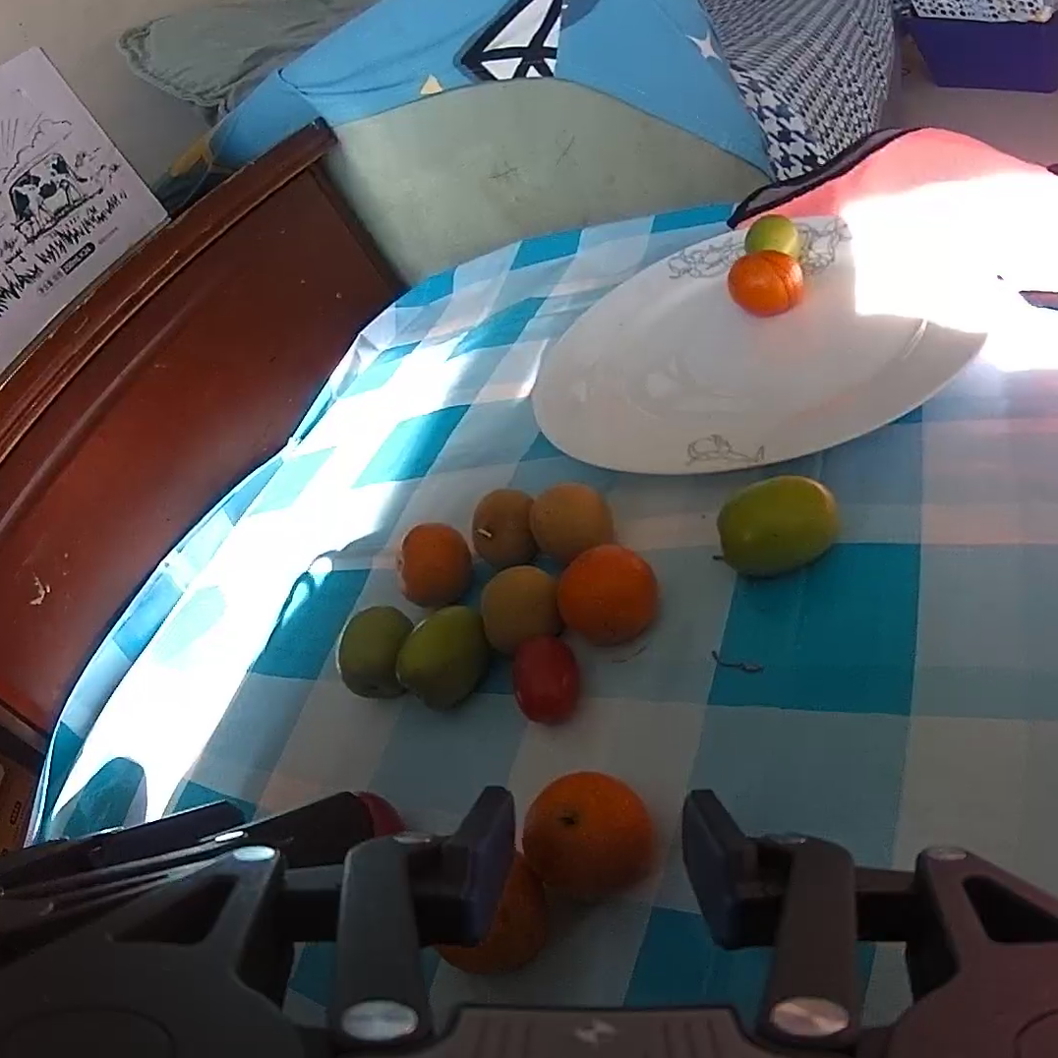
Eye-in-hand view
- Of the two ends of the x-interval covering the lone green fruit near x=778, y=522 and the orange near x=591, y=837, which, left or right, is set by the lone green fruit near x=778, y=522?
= right
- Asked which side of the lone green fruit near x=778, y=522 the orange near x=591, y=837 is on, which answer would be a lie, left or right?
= right
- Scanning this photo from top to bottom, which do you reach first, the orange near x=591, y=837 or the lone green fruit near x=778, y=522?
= the lone green fruit
